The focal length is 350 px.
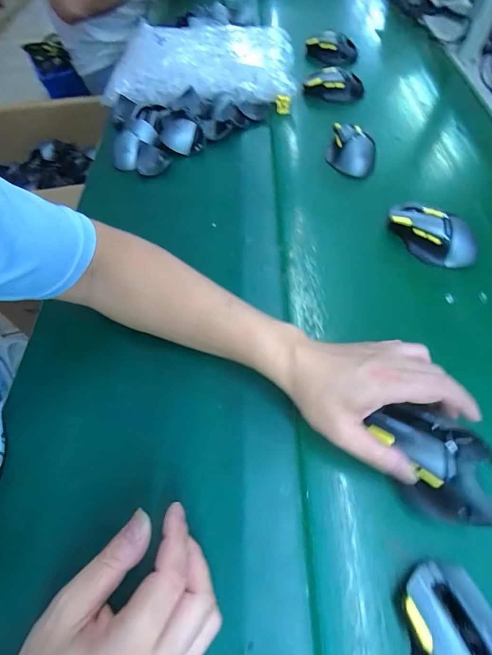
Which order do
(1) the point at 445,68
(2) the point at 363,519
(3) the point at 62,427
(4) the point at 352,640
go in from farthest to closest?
(1) the point at 445,68 > (3) the point at 62,427 > (2) the point at 363,519 > (4) the point at 352,640

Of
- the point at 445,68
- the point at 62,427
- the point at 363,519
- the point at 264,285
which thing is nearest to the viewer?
the point at 363,519

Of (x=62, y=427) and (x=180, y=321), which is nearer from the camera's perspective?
(x=180, y=321)

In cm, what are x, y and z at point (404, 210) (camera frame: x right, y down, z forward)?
(21.5, -16.0, 46.9)

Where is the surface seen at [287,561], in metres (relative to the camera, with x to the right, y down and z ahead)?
(0.033, 0.187, 0.299)

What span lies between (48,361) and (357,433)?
1.080ft

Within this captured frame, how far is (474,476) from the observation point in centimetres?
27.3

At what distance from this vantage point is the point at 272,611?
282 millimetres

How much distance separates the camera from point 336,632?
0.916 ft

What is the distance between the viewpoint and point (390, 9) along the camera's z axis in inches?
35.40

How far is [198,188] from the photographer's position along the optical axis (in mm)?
524

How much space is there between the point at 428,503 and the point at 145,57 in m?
0.834

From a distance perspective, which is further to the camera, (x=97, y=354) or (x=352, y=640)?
(x=97, y=354)

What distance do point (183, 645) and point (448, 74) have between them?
945 mm

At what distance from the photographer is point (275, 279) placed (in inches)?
17.36

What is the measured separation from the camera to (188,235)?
19.09 inches

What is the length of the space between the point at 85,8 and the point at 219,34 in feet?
1.330

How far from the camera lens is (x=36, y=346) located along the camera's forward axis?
39.7cm

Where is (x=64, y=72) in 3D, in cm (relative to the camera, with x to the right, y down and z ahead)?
(-83.0, -116.7, 154.1)

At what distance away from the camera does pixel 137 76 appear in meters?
0.640

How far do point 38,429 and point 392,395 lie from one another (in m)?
0.348

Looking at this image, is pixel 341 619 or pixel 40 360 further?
pixel 40 360

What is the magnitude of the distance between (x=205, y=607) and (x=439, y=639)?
162 mm
